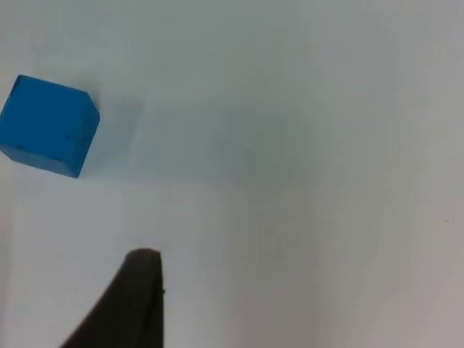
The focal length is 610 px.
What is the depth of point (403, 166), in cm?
42.2
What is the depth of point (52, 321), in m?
0.39
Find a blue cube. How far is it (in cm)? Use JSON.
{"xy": [48, 120], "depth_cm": 39.2}
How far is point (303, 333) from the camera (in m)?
0.39
